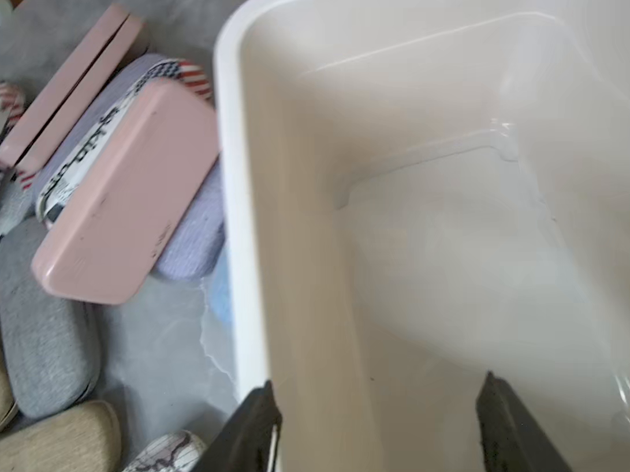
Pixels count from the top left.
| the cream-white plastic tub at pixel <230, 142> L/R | left |
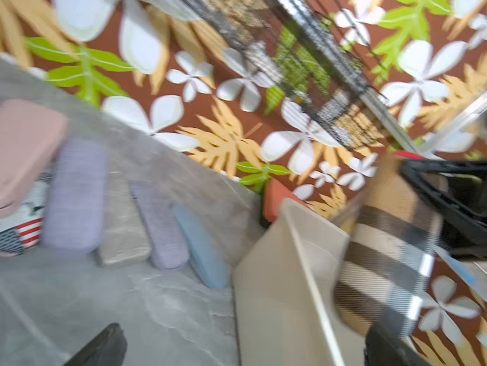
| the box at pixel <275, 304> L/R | right |
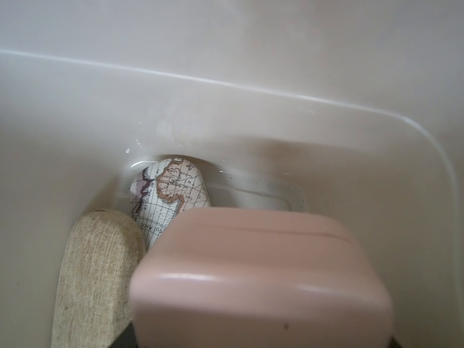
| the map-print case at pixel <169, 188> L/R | left |
